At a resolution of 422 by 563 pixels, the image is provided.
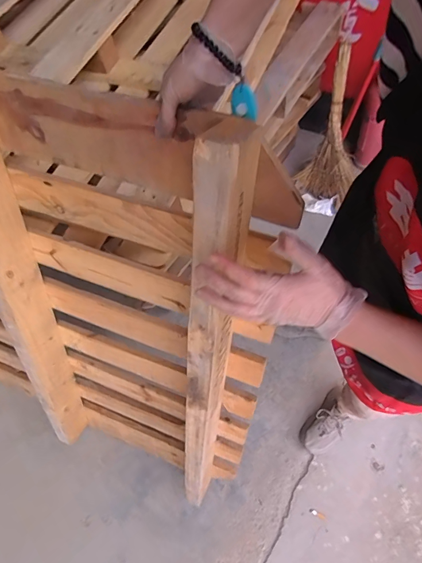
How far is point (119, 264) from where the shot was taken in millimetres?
673

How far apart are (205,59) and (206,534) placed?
3.884 feet

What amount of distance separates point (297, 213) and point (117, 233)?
1.080 feet

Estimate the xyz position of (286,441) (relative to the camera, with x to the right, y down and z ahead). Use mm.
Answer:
(249, 530, 1119)

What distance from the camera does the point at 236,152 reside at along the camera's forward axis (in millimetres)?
373

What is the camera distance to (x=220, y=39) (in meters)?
0.392

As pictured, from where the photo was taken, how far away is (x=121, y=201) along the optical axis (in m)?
0.590

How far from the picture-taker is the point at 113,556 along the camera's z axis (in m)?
1.008

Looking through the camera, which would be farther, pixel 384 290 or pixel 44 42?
pixel 44 42

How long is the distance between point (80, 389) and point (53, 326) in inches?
11.22

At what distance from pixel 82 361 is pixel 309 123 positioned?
1511 mm

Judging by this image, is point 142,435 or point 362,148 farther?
point 362,148

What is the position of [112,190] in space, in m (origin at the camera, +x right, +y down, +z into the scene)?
(-0.164, -0.150, 0.589)

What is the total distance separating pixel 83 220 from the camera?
0.647m

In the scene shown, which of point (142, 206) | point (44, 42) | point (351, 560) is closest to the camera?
point (142, 206)

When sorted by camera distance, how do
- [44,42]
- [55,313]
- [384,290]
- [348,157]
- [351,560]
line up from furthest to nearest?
[348,157]
[44,42]
[351,560]
[55,313]
[384,290]

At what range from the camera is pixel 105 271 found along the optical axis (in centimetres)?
69.9

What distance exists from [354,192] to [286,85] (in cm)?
66.9

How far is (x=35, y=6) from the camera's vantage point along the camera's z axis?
51.60 inches

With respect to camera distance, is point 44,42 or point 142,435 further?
point 44,42

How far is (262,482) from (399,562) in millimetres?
441

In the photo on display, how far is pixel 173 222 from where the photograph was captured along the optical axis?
0.567m

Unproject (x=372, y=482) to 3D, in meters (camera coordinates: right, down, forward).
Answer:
(0.512, 0.639, 1.060)
